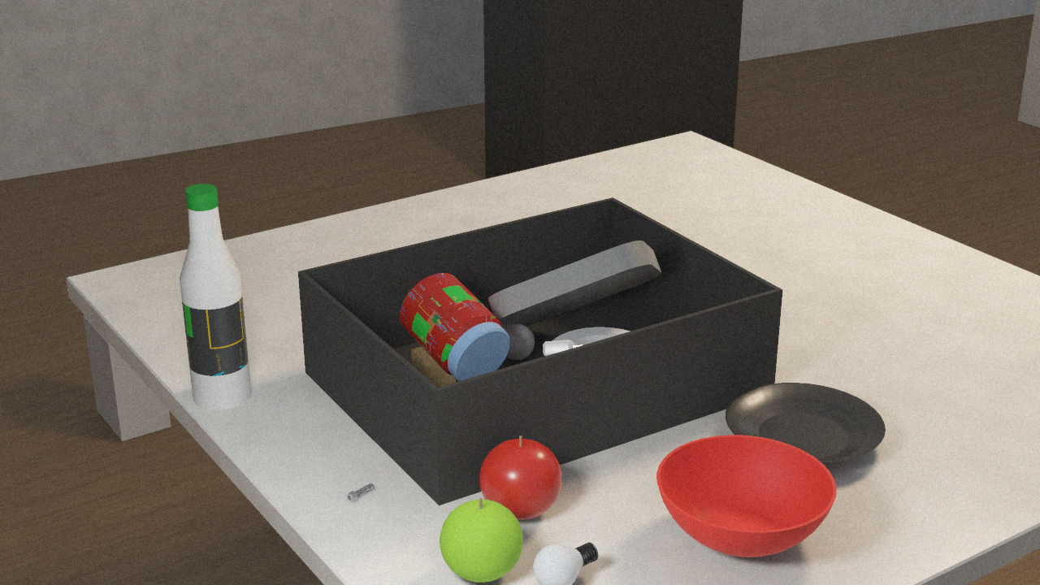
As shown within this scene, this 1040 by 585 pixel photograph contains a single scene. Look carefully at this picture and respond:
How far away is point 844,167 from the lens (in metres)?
4.055

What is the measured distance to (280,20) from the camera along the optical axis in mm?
4176

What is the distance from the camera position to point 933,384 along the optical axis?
1.509 m

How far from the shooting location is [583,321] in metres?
1.640

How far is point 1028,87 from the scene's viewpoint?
4362 millimetres

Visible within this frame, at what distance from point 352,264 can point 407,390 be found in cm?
24.8

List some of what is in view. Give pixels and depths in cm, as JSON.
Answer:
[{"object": "jar", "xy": [454, 327], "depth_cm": 142.0}, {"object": "tray", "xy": [576, 284], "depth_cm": 145.7}]

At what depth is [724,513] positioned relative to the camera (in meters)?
1.284

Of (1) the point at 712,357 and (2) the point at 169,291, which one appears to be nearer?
(1) the point at 712,357

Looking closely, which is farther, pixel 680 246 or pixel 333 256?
pixel 333 256

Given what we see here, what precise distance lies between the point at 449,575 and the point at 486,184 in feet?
3.049

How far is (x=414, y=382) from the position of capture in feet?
4.222

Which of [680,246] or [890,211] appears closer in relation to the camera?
[680,246]

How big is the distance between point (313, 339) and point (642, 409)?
0.355 m

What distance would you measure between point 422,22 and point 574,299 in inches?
118.46

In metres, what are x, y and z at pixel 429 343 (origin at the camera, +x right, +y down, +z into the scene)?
(-0.092, 0.051, 1.439)

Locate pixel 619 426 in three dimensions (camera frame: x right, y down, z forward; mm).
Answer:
(97, 131, 1390)

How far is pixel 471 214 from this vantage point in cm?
194.4
